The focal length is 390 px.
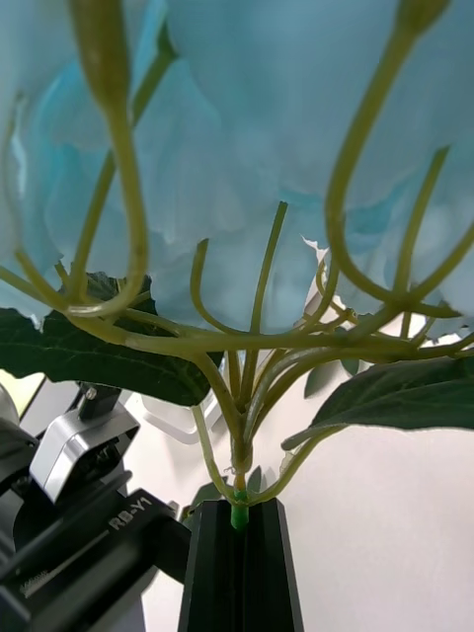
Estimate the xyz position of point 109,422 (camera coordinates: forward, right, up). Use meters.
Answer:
(0.187, -0.059, -0.051)

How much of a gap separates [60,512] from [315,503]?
0.319 metres

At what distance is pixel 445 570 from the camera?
307mm

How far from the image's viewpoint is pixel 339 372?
0.498 metres

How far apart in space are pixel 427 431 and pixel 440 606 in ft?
0.460

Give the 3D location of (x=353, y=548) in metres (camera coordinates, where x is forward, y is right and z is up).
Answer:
(0.371, 0.117, -0.223)

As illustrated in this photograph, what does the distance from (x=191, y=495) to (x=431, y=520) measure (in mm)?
369

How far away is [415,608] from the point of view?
1.014ft

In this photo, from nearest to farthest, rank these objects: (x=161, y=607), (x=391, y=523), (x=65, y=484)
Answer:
(x=65, y=484) → (x=391, y=523) → (x=161, y=607)

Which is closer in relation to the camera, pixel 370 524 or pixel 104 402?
pixel 104 402

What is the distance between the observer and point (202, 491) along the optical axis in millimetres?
570

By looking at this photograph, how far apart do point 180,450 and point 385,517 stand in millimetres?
406

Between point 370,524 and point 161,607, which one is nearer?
point 370,524

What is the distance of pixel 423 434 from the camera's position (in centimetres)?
37.6

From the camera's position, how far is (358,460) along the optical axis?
16.29 inches

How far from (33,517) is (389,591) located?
0.306 m

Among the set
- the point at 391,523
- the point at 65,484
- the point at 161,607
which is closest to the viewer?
the point at 65,484

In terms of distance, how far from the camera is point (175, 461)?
681 mm

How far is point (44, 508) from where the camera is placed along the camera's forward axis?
0.184m

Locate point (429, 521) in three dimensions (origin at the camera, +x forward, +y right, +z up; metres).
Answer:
(0.333, 0.171, -0.178)

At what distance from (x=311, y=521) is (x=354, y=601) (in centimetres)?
8.5

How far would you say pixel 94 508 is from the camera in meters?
0.195
